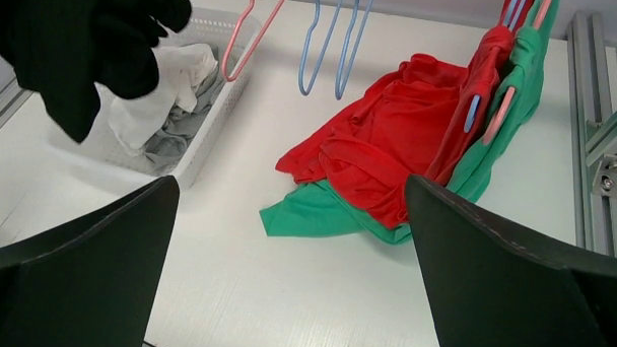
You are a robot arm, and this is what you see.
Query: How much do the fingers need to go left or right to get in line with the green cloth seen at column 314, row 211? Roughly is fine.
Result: 3 cm to the right
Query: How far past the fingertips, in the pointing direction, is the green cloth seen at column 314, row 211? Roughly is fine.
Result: 20 cm
